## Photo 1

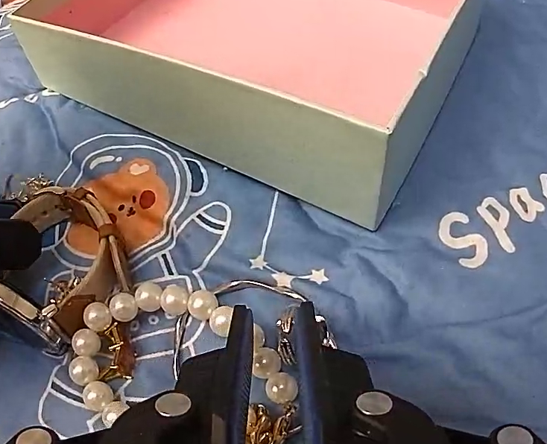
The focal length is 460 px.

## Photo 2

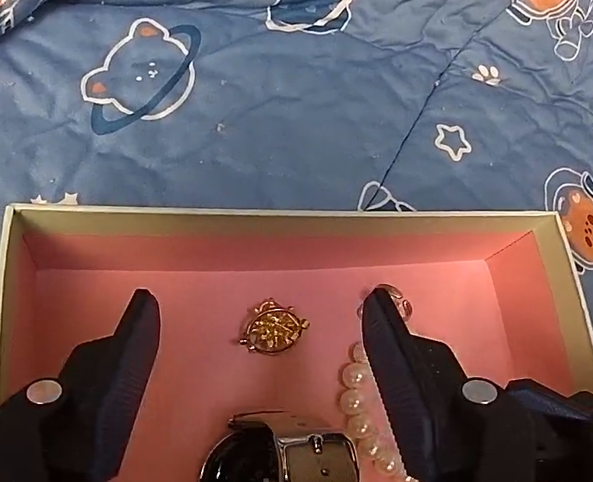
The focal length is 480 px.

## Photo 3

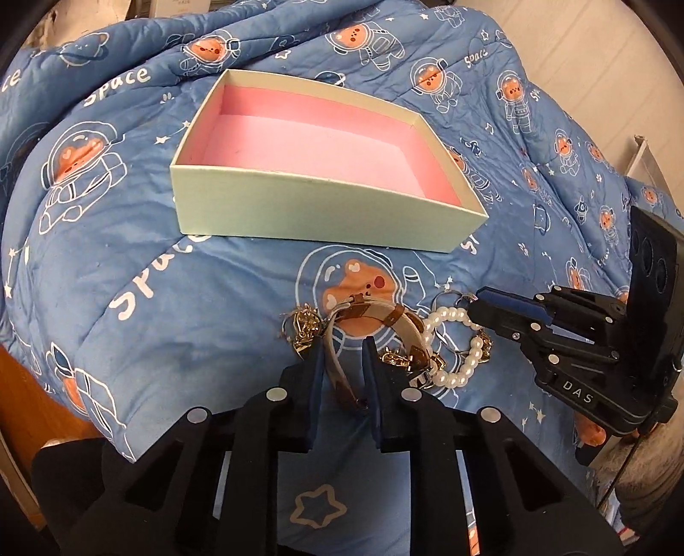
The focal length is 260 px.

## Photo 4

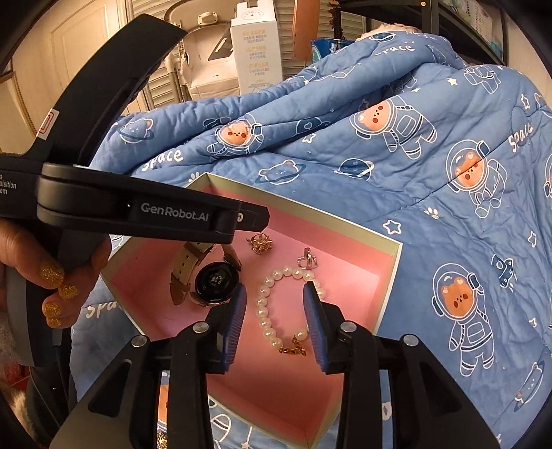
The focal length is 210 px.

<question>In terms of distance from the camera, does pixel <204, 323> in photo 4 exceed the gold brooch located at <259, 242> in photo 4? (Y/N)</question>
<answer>N</answer>
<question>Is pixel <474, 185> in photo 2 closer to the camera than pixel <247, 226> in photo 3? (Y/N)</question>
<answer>N</answer>
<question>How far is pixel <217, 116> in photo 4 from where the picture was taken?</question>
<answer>11.1 inches</answer>
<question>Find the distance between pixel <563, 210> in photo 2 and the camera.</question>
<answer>10.0 inches</answer>
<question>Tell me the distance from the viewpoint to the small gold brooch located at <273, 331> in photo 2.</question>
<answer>6.5 inches</answer>
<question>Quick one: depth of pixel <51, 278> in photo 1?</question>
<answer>6.3 inches</answer>
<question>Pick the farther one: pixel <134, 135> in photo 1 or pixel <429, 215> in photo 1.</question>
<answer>pixel <134, 135> in photo 1</answer>
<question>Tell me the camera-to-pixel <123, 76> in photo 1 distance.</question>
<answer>6.6 inches</answer>
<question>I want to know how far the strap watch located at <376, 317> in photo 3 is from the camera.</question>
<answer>5.8 inches</answer>
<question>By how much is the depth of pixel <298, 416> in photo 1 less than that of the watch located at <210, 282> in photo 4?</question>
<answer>1.7 inches</answer>
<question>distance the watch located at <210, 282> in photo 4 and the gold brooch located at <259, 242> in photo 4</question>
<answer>2.3 inches</answer>
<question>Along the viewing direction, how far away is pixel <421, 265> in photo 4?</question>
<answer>6.8 inches</answer>
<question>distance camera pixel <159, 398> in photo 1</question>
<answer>3.1 inches</answer>
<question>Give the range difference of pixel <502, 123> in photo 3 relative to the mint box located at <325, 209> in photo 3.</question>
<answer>9.9 inches</answer>
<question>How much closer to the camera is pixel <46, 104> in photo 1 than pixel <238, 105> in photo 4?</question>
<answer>2.8 inches</answer>
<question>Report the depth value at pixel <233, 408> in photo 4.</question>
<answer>3.2 inches</answer>
